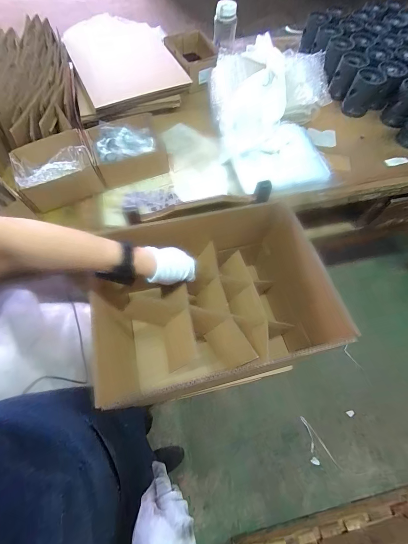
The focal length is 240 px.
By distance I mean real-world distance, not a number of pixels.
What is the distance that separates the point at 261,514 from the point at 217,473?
0.808ft

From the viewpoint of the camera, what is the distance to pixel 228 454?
1267 mm

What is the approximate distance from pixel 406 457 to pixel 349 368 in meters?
0.59

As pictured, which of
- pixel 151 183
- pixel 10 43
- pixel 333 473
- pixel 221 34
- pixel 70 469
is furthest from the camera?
pixel 333 473

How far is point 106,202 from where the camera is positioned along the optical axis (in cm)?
70.6

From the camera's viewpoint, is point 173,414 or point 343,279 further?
point 343,279

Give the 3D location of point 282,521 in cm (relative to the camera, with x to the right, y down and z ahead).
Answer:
(35.3, 112.5, 110.4)

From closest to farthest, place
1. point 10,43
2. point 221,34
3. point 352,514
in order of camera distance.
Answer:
point 10,43, point 221,34, point 352,514

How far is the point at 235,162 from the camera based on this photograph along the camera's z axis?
0.72 metres

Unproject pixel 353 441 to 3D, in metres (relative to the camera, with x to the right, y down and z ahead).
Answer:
(0.787, 0.895, 1.292)

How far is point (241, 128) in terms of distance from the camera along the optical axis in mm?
788

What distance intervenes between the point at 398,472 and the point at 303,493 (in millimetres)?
587

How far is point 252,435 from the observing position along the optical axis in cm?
131.0

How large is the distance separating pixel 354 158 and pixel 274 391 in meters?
1.23

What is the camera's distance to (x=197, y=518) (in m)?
1.11

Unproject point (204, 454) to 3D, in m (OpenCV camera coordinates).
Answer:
(0.003, 0.964, 1.296)

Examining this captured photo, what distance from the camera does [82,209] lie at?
695 millimetres

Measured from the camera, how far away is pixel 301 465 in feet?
3.94

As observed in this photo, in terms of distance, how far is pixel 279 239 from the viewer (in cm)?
70.7

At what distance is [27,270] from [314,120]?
1.14 meters

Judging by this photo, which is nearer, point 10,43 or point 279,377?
point 10,43

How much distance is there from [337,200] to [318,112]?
0.49 metres

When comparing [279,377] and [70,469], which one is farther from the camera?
[279,377]
